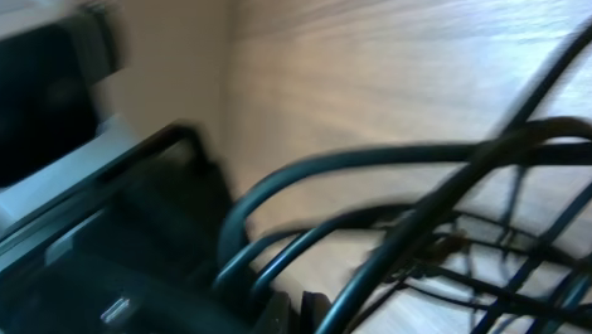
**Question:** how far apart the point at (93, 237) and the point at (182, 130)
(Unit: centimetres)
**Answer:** 6.3 cm.

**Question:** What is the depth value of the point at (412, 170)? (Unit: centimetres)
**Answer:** 36.8 cm.

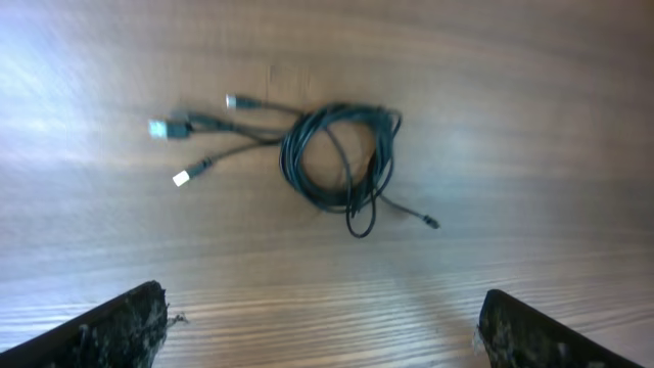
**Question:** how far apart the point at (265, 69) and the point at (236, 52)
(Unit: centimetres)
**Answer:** 2.8 cm.

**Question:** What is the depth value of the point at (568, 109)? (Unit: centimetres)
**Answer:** 42.4 cm.

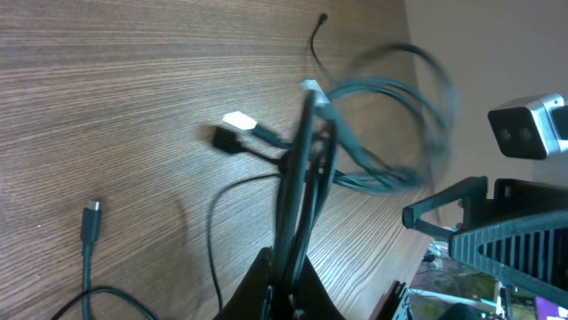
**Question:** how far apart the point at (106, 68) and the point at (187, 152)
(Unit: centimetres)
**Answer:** 9.5 cm.

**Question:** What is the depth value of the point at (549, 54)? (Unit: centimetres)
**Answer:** 64.2 cm.

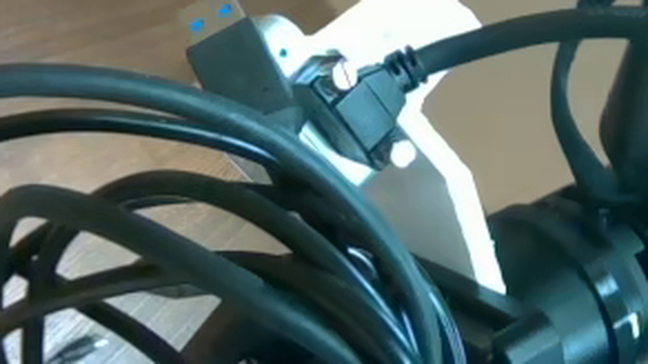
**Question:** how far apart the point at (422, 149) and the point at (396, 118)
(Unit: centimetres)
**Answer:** 1.0 cm.

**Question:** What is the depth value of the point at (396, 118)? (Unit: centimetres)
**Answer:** 14.4 cm.

